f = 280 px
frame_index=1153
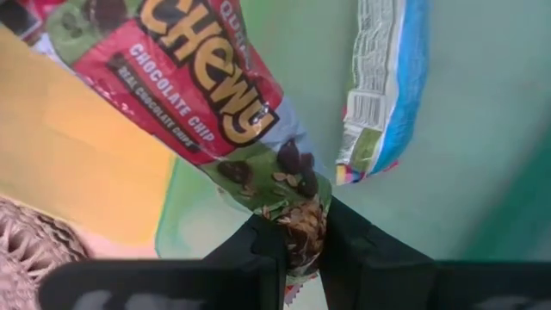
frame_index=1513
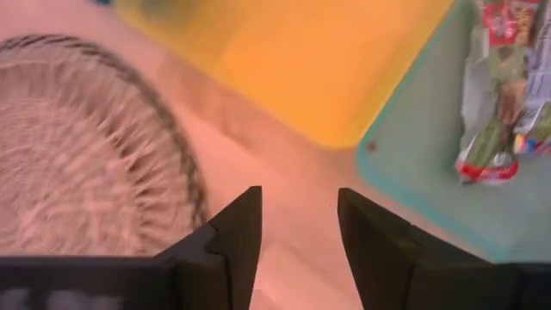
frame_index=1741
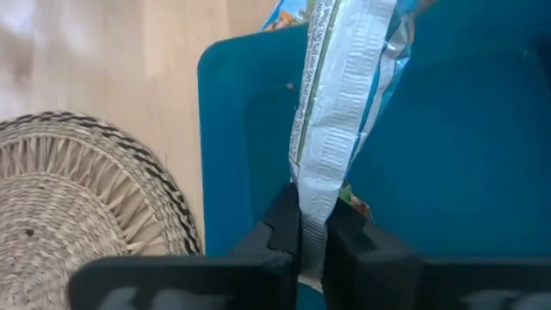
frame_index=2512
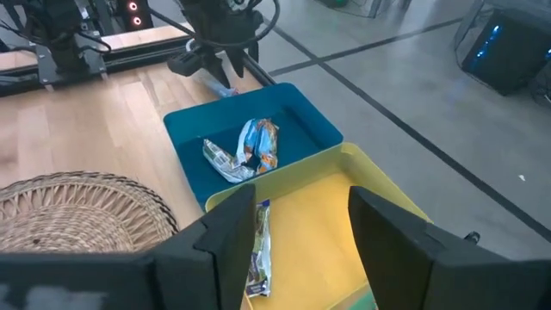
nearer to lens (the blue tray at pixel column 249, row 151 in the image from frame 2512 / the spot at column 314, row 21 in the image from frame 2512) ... the blue tray at pixel column 249, row 151 in the image from frame 2512
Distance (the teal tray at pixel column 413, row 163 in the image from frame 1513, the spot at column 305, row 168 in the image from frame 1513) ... 8.0 centimetres
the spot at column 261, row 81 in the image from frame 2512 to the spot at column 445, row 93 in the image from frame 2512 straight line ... 213.2 centimetres
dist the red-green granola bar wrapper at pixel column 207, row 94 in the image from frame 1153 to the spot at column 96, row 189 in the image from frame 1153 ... 20.9 centimetres
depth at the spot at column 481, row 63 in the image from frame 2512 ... 234.9 centimetres
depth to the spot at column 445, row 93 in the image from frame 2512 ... 222.4 centimetres
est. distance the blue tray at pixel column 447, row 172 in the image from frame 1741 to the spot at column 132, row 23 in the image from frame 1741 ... 33.5 centimetres
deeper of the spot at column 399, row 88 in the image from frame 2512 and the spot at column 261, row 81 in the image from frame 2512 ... the spot at column 399, row 88 in the image from frame 2512
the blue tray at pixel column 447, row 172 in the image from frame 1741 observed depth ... 20.3 centimetres
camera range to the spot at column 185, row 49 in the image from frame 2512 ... 71.1 centimetres
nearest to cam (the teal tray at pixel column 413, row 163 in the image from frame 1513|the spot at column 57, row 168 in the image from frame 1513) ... the teal tray at pixel column 413, row 163 in the image from frame 1513
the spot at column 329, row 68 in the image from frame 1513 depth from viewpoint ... 21.5 centimetres
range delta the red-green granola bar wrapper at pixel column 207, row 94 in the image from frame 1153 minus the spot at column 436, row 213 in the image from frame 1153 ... -11.1 centimetres
